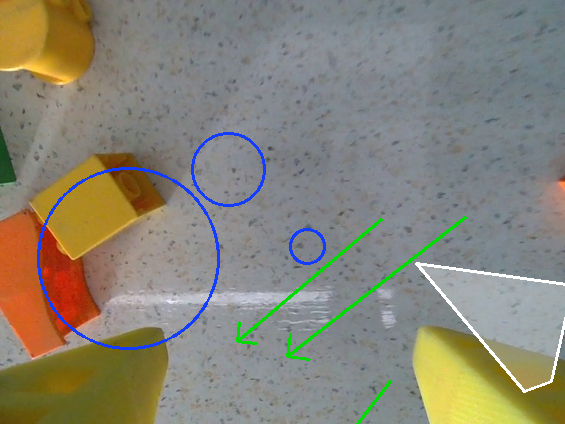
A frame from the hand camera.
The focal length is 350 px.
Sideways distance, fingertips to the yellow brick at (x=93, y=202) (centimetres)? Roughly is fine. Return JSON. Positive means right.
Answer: {"right_cm": -8}
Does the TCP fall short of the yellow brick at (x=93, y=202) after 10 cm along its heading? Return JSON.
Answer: {"answer": false}
